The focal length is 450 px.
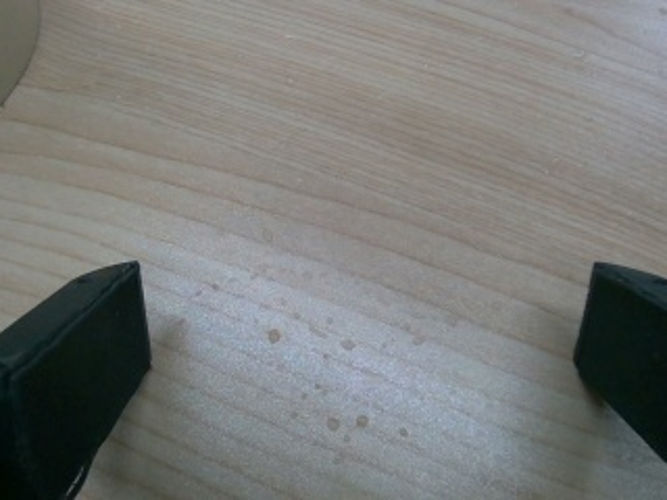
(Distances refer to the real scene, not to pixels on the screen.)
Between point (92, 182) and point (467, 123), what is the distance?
10.3 cm

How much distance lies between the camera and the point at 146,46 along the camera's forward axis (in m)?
0.139

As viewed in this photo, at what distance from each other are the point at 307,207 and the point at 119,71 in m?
0.075

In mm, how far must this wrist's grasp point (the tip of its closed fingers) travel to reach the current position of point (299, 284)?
16

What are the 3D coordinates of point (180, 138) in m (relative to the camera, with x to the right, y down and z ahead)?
(-0.042, -0.031, 0.124)

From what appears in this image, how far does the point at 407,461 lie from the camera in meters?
0.089

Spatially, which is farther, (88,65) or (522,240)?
(88,65)

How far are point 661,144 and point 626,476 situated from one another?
0.088 m

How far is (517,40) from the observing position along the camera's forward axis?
144mm

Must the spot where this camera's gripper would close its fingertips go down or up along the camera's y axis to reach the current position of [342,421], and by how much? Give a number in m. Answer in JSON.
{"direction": "down", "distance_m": 0.028}

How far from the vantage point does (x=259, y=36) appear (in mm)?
143

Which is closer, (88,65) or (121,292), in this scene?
(121,292)

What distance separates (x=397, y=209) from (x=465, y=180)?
2.1 centimetres

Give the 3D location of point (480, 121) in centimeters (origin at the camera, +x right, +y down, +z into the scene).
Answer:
(4.1, -3.6, 12.8)

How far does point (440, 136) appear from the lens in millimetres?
126

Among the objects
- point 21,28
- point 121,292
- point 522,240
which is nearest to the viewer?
point 121,292

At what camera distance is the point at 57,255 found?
107 mm

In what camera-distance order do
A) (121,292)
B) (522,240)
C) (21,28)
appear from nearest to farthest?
(121,292) → (522,240) → (21,28)

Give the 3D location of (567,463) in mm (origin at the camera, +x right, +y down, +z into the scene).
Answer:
(46, 42, 90)

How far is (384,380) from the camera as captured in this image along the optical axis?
3.77 inches

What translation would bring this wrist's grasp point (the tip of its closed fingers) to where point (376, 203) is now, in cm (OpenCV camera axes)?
(0.5, -1.8, 0.3)

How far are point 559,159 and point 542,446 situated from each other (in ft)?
0.242

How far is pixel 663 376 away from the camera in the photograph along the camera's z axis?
68 millimetres

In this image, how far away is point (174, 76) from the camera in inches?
5.28

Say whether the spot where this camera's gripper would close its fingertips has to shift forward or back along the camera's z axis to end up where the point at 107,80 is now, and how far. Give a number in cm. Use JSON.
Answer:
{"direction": "forward", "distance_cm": 2.0}

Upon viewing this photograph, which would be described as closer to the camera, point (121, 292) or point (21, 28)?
point (121, 292)

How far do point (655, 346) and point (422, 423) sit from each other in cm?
4.4
